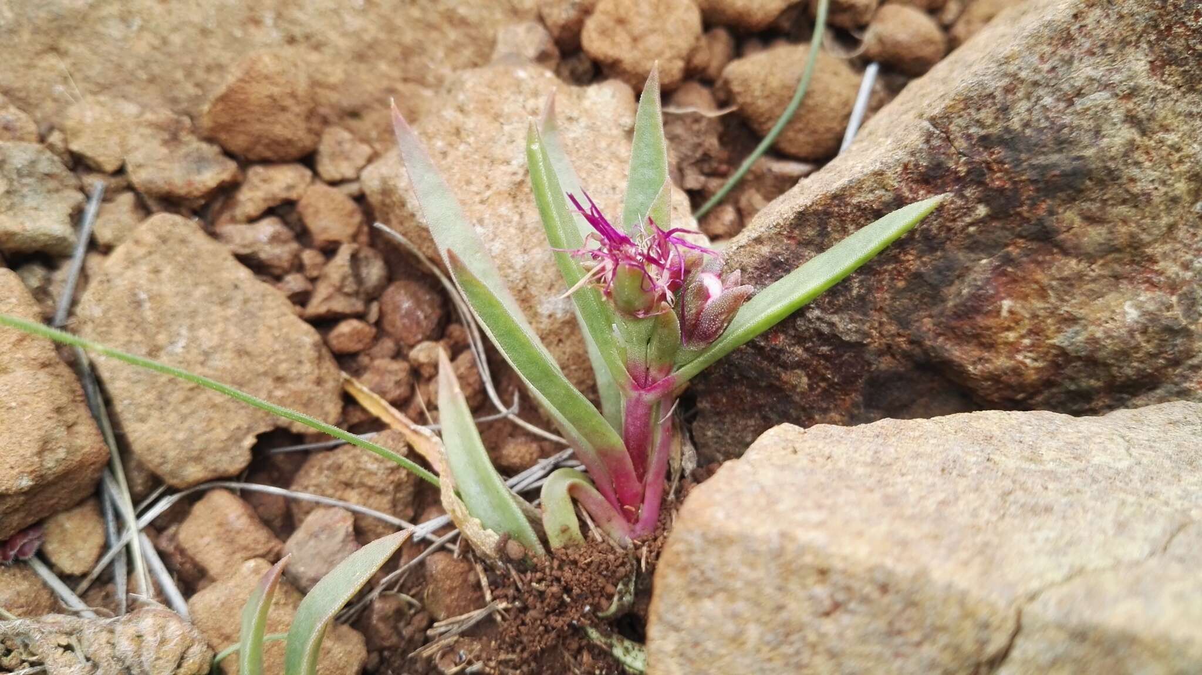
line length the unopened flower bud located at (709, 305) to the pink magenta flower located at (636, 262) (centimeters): 1.5
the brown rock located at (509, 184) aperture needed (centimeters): 6.8
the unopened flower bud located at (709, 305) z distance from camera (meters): 0.137
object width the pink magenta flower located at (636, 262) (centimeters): 1.6
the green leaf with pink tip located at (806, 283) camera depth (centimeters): 13.9
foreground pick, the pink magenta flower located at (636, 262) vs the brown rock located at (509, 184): pink magenta flower
